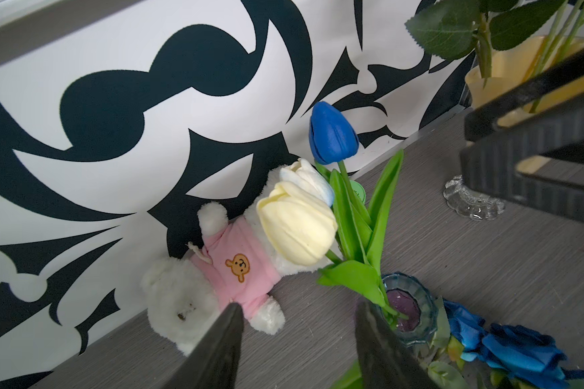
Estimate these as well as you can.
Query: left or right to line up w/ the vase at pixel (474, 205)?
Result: From what I can see, right.
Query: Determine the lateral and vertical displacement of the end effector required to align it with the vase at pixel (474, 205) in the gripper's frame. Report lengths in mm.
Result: To line the gripper up with the vase at pixel (474, 205) in its own frame, it should move 316 mm to the right and 114 mm down.
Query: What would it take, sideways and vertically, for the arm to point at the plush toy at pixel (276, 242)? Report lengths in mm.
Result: Approximately 9 mm to the left and 13 mm up.
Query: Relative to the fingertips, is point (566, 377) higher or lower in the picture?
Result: In the picture, point (566, 377) appears lower than the fingertips.
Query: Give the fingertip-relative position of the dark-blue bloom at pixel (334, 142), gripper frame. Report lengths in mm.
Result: 26 mm to the right, 48 mm up and 79 mm forward in the gripper frame.
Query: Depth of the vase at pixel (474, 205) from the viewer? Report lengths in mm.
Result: The vase at pixel (474, 205) sits about 393 mm away.
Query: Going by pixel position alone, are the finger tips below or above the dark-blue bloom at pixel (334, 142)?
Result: The finger tips appear below the dark-blue bloom at pixel (334, 142) in the image.
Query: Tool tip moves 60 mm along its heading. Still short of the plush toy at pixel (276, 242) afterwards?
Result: No.
